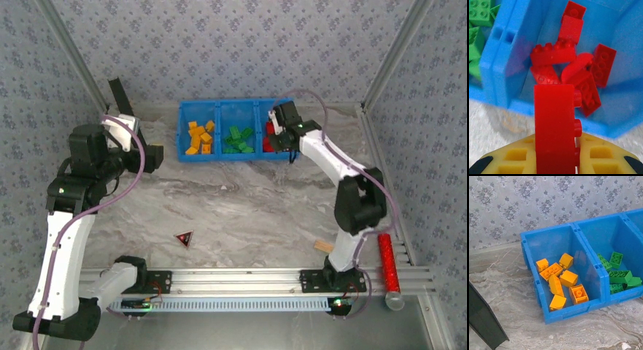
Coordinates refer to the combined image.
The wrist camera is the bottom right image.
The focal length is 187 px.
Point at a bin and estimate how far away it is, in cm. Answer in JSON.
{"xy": [563, 313], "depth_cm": 43.5}
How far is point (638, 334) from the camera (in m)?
0.461
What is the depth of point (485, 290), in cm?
53.6
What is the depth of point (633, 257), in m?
0.527
